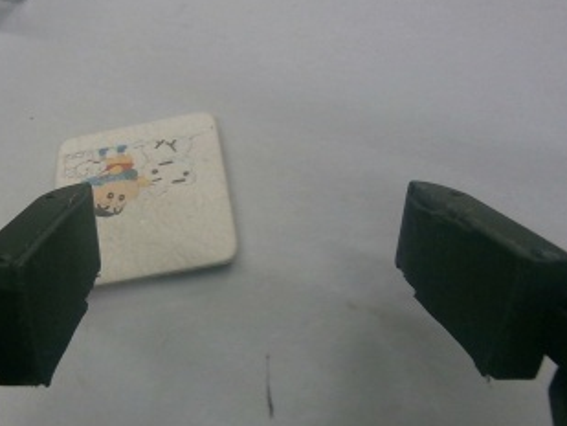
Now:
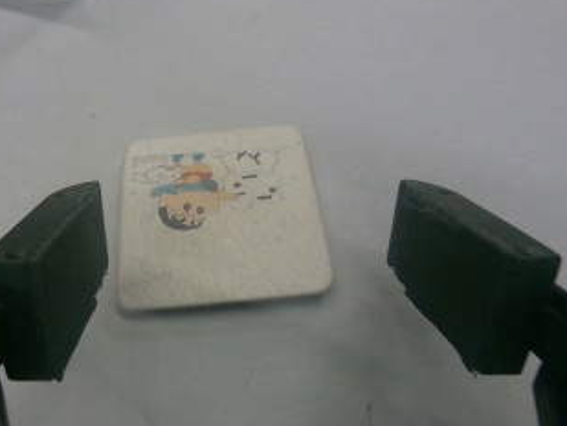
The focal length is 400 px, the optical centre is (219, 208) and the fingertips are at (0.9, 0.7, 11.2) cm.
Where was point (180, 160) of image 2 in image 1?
[106, 153]
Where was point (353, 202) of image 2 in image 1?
[262, 178]
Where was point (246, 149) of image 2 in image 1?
[164, 138]
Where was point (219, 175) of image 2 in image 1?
[139, 164]
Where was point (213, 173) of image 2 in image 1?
[134, 163]
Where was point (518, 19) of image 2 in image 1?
out of view
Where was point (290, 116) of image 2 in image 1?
[208, 102]
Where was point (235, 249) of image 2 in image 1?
[151, 229]
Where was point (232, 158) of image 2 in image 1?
[151, 148]
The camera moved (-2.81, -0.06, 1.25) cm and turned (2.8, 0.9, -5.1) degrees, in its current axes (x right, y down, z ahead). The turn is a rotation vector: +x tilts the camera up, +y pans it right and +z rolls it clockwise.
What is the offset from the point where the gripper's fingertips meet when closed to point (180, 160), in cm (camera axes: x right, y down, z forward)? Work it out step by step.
Same point in image 1: (106, 153)
Lens distortion: small
Corrected for the turn = (106, 153) rotated by (-2.8, -0.9, 5.1) degrees = (104, 163)
Disparity in x = 104 - 180 = -76 px
Pixels from centre = 104 - 219 = -115 px
Depth = (focal length * move right - pixels from centre * move ahead) / disparity = (400 * (-2.81) - (-115) * 1.25) / (-76) = (-1124 - (-143.75)) / (-76) = -980.25 / (-76) = 12.9 cm
Right of the camera = (x - centre x) * depth / focal length = (180 - 219) * 12.9 / 400 = -1.3 cm
Down from the camera = (y - centre y) * depth / focal length = (160 - 208) * 12.9 / 400 = -1.5 cm
From the fingertips = (right, down, depth) - fingertips = (-1.3, -1.5, 12.9) - (0.9, 0.7, 11.2) = (-2.2, -2.2, 1.7) cm
Between the fingers? no
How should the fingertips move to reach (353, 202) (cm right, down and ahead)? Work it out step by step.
Same point in image 1: (262, 178)
Lens distortion: small
Corrected for the turn = (262, 178) rotated by (-2.8, -0.9, 5.1) degrees = (257, 201)
Disparity in x = 257 - 353 = -96 px
Pixels from centre = 257 - 219 = 38 px
Depth = (focal length * move right - pixels from centre * move ahead) / disparity = (400 * (-2.81) - 38 * 1.25) / (-96) = (-1124 - 47.5) / (-96) = -1171.5 / (-96) = 12.2 cm
Right of the camera = (x - centre x) * depth / focal length = (353 - 219) * 12.2 / 400 = 4.1 cm
Down from the camera = (y - centre y) * depth / focal length = (202 - 208) * 12.2 / 400 = -0.2 cm
From the fingertips = (right, down, depth) - fingertips = (4.1, -0.2, 12.2) - (0.9, 0.7, 11.2) = (3.2, -0.9, 1.0) cm
Between the fingers? maybe
